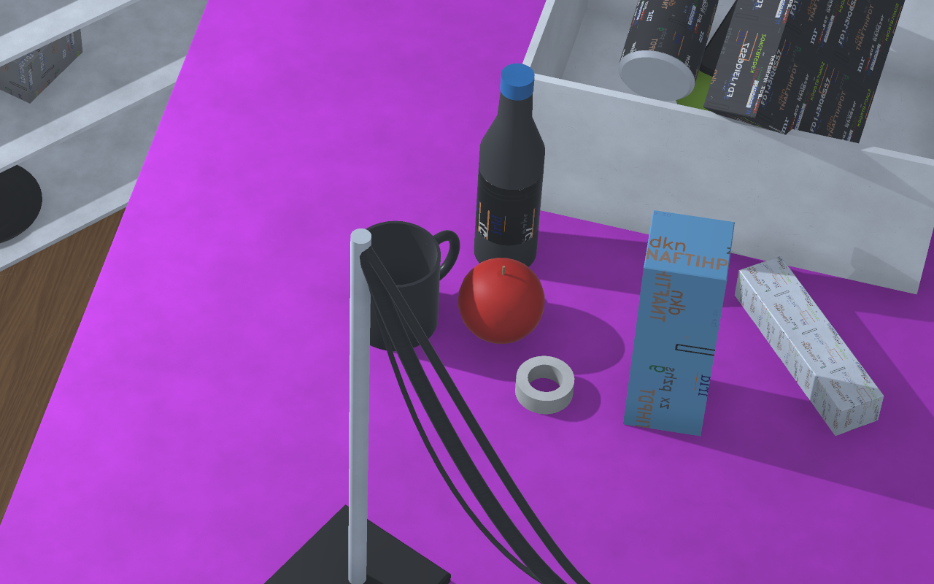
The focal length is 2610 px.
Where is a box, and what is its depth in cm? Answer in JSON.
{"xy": [808, 346], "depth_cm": 237.1}
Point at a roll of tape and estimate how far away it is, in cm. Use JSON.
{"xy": [548, 371], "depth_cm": 237.5}
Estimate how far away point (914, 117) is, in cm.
262.3
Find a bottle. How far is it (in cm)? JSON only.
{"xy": [510, 174], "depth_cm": 236.5}
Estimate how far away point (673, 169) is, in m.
2.434
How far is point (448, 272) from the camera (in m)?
2.433
